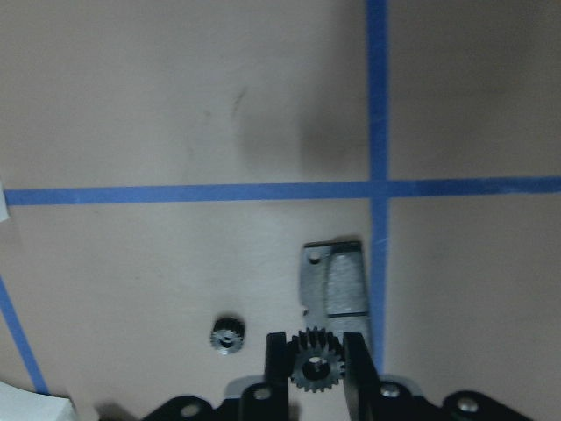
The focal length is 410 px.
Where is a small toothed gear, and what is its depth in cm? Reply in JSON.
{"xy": [318, 368], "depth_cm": 15.4}
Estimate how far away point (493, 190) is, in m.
0.22
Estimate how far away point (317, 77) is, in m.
0.20
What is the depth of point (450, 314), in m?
0.25
